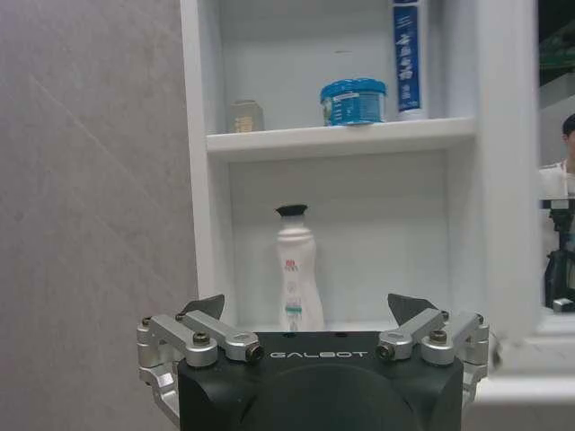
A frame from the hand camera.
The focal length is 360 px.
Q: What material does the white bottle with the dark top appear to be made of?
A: The white bottle appears to be made of plastic.
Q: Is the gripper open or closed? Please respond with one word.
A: Open
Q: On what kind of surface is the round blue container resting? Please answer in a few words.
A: A white shelf
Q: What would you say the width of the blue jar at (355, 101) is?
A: 62 millimeters.
